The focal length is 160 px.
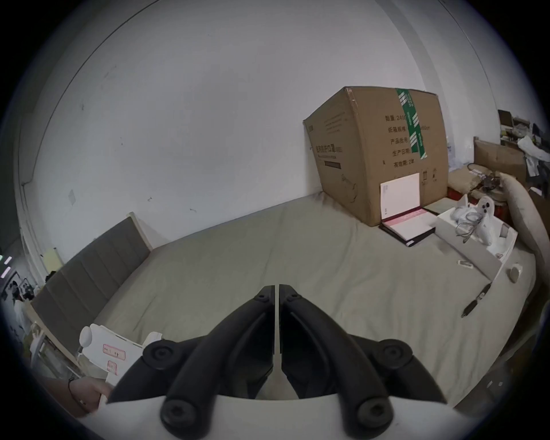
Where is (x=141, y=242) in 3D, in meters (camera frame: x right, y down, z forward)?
(-1.128, 0.191, 1.067)

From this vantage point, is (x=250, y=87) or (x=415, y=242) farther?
(x=250, y=87)

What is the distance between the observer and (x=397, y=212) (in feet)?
1.684

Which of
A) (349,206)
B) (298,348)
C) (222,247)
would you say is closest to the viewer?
(298,348)

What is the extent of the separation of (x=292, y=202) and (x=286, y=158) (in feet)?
0.978

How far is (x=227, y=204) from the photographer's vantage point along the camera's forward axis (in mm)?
1098

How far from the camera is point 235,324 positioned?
6.4 cm

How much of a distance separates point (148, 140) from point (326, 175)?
127.1 centimetres

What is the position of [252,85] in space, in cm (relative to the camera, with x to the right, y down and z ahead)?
(-14.3, -86.8, 80.7)

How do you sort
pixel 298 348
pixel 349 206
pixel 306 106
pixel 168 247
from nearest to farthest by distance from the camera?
pixel 298 348 → pixel 349 206 → pixel 306 106 → pixel 168 247

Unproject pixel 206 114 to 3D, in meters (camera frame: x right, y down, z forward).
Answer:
(-0.444, -0.691, 0.858)

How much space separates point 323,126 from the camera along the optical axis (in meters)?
0.670

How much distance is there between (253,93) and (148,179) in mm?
971

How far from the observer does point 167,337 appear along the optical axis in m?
0.325

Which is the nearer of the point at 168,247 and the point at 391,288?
the point at 391,288

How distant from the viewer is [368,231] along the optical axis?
52.0 cm

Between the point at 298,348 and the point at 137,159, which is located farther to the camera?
the point at 137,159

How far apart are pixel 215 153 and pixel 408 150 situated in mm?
1048

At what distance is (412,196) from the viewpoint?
48.9 centimetres

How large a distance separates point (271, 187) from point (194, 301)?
83.2 centimetres

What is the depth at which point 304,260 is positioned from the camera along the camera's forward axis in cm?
49.7

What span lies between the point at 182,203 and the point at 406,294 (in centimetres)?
130.2

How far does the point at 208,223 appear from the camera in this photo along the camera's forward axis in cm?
114.1
